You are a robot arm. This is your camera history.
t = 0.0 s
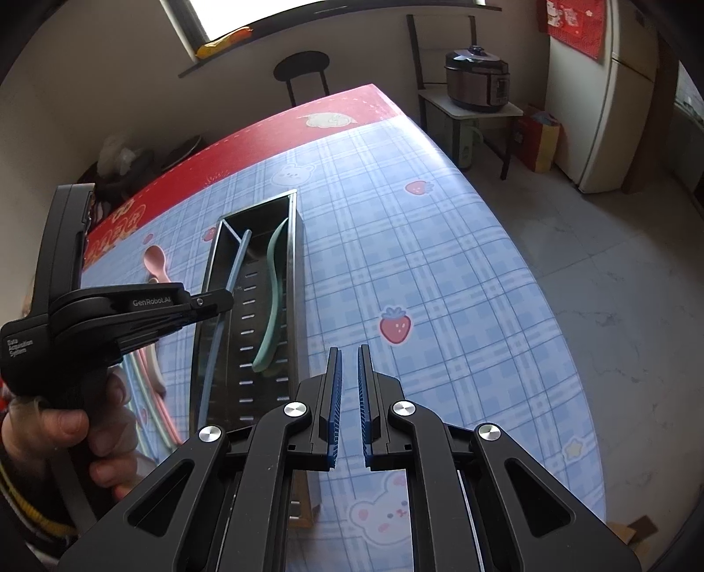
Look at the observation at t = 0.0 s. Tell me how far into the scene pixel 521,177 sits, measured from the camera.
116.8cm
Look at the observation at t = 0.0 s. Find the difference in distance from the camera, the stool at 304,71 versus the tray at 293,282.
64.3cm
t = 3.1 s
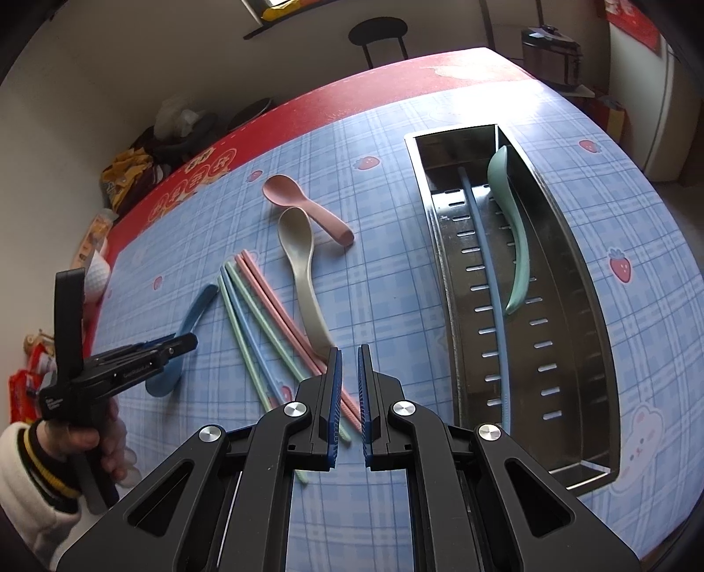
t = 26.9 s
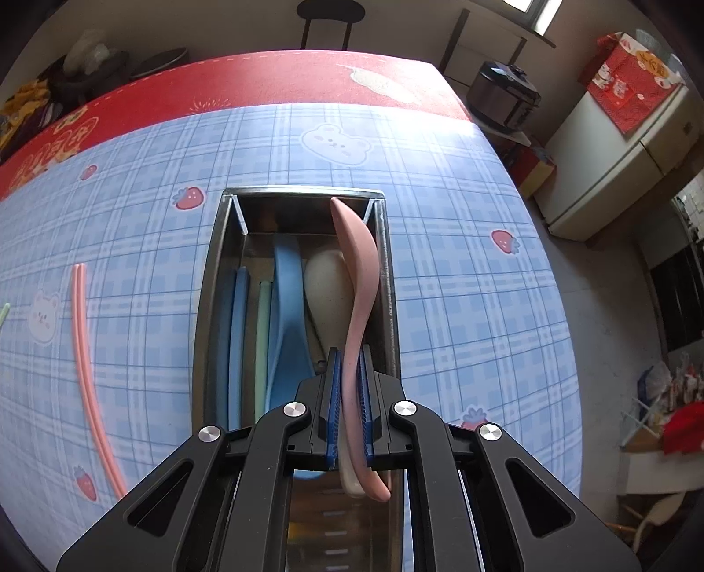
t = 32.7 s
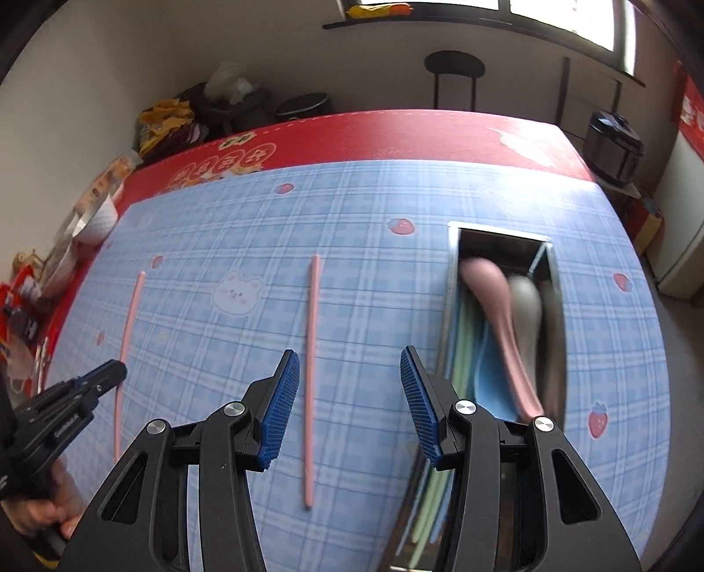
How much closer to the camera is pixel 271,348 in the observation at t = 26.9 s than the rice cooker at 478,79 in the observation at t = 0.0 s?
56.5cm
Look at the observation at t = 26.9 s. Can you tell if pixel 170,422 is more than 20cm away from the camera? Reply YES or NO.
NO
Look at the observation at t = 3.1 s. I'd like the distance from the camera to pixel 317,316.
19.5cm
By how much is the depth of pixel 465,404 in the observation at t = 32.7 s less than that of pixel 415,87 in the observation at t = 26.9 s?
21.8cm
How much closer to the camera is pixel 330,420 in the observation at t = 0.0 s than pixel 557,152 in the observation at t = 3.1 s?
11.3cm
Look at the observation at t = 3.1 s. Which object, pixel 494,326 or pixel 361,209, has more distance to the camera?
pixel 361,209
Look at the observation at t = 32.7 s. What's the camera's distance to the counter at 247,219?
33.7cm
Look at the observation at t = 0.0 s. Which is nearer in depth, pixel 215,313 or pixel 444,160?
pixel 215,313
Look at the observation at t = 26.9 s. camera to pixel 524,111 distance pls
68.7cm
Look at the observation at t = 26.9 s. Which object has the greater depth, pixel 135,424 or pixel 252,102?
pixel 252,102
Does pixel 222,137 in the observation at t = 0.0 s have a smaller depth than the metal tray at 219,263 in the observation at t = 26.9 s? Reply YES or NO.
NO
